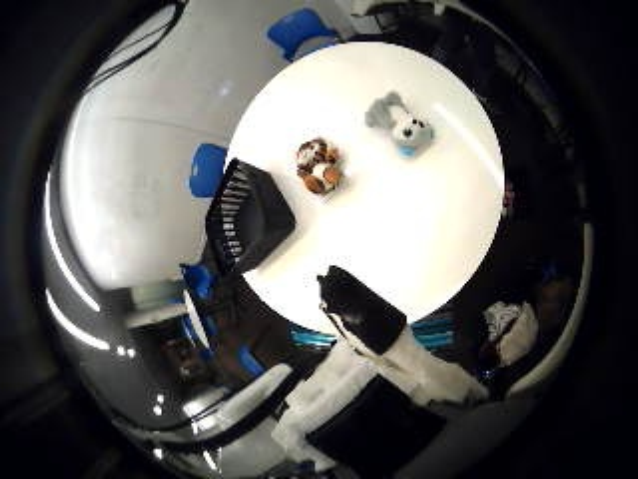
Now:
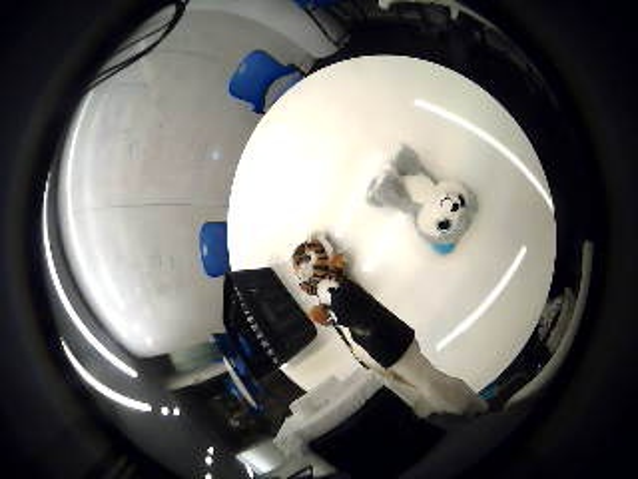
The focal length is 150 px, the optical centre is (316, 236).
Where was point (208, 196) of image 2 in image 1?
[209, 124]
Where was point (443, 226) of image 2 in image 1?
[407, 133]
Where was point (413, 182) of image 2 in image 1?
[394, 109]
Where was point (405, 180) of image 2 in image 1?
[389, 107]
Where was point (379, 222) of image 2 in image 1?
[369, 137]
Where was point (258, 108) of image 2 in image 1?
[287, 55]
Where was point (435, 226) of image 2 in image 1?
[402, 133]
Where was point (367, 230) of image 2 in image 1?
[359, 141]
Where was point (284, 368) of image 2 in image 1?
[251, 278]
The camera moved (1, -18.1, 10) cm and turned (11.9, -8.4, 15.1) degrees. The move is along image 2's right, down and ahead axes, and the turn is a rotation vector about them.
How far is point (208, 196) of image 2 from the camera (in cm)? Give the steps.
Same point in image 1: (209, 124)
Lens distortion: too large to triangulate
Estimated depth: about 153.4 cm
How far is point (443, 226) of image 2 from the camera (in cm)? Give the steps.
Same point in image 1: (407, 133)
Lens distortion: too large to triangulate
Estimated depth: about 14.2 cm
